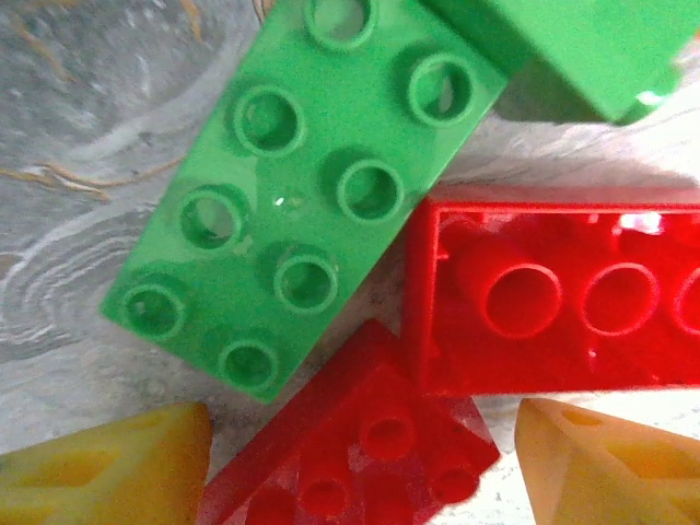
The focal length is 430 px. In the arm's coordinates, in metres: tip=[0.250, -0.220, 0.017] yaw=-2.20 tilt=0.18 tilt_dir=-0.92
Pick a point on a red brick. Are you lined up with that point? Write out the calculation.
Red brick: pixel (361, 448)
Where the gripper would land: (361, 424)
Error right in the image ~ -0.001 m
Error up in the image ~ 0.006 m (as if seen from straight overhead; perspective puts the point's pixel below the landing spot)
Image right, in the arm's axes = (cos(yaw), sin(yaw)) = (cos(-2.20), sin(-2.20)) = (-0.589, -0.808)
Image up, in the arm's axes = (-sin(yaw), cos(yaw)) = (0.808, -0.589)
Move = error right * image right + error up * image up = -0.001 * (-0.589, -0.808) + 0.006 * (0.808, -0.589) = (0.005, -0.003) m
Target = tip + move = (0.250, -0.220) + (0.005, -0.003) = (0.255, -0.223) m
Length of the move = sqrt(0.005**2 + (-0.003)**2) = 0.006 m
Lined up (within 0.02 m)? 0.006 < 0.02, so yes
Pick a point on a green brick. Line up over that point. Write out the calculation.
Green brick: pixel (295, 208)
Where the gripper would land: (361, 424)
Error right in the image ~ -0.010 m
Error up in the image ~ 0.050 m
Image right, in the arm's axes = (cos(yaw), sin(yaw)) = (cos(-2.20), sin(-2.20)) = (-0.589, -0.808)
Image up, in the arm's axes = (-sin(yaw), cos(yaw)) = (0.808, -0.589)
Move = error right * image right + error up * image up = -0.010 * (-0.589, -0.808) + 0.050 * (0.808, -0.589) = (0.046, -0.021) m
Target = tip + move = (0.250, -0.220) + (0.046, -0.021) = (0.296, -0.241) m
Length of the move = sqrt(0.046**2 + (-0.021)**2) = 0.051 m
Lined up already (within 0.02 m)? 0.051 >= 0.02, so no
